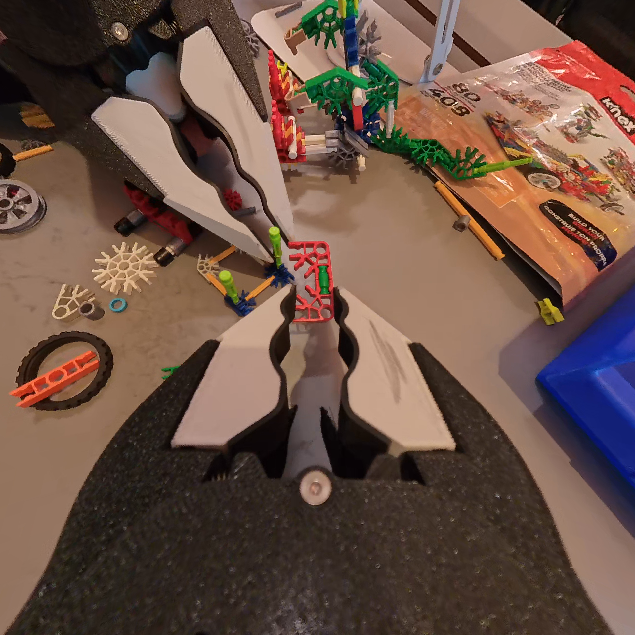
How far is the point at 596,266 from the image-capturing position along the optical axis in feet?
0.679

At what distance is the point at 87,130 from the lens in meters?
0.119

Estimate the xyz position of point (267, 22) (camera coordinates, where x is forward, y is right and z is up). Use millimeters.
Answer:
(292, -55, 323)

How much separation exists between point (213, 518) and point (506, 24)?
1.941ft

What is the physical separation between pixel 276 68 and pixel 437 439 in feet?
0.880

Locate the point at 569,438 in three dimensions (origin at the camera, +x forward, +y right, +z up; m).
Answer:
(0.174, 0.165, -0.079)

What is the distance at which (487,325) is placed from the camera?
19.7cm

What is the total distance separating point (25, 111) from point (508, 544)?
0.363 meters

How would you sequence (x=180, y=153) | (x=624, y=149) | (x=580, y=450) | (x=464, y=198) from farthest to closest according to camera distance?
(x=624, y=149)
(x=464, y=198)
(x=580, y=450)
(x=180, y=153)

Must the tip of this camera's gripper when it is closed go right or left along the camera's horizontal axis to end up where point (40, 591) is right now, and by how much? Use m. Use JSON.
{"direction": "left", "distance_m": 0.046}

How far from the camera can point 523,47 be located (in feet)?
1.114

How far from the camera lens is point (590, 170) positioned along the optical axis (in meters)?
0.257

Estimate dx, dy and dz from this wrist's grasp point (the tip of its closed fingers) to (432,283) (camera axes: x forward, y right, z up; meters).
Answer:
(0.053, 0.088, 0.011)

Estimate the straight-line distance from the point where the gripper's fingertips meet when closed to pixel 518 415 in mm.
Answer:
156

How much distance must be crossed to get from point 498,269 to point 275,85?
0.229m

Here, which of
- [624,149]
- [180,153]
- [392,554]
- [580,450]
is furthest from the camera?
[624,149]

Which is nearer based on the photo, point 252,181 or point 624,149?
point 252,181

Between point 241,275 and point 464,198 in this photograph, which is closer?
point 241,275

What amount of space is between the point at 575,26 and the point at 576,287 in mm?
1330

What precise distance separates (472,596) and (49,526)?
0.191m

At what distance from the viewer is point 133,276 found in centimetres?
17.6

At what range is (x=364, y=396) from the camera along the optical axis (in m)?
0.075

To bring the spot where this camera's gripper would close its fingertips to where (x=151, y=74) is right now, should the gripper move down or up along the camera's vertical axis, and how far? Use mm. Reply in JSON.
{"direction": "up", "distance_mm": 105}

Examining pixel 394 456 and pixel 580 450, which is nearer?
pixel 394 456

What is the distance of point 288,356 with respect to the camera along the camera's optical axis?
0.174m

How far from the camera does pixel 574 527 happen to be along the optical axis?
6.14 inches

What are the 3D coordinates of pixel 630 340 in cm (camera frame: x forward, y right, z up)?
(13.7, 16.1, -1.2)
